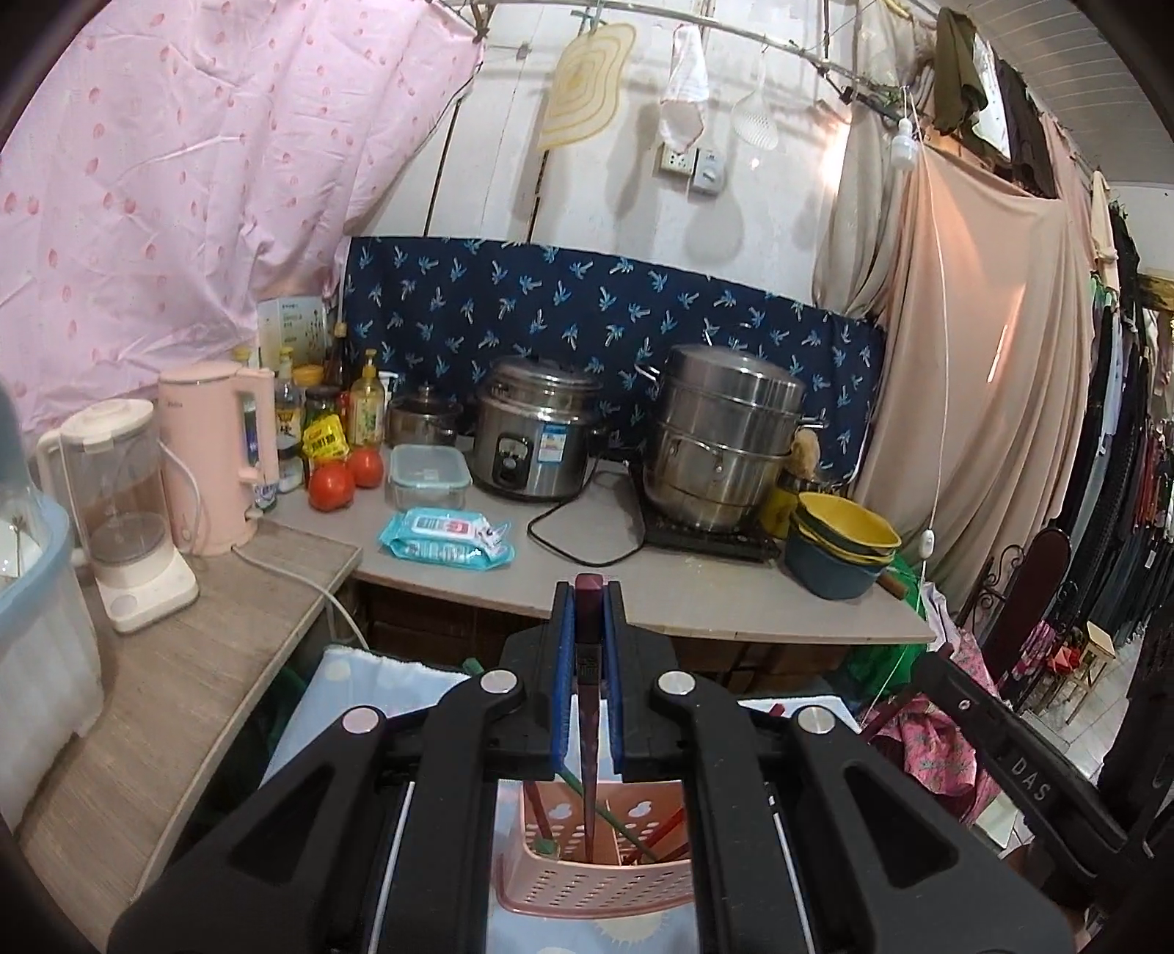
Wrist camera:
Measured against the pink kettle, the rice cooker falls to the right in the image.
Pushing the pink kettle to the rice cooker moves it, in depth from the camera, farther
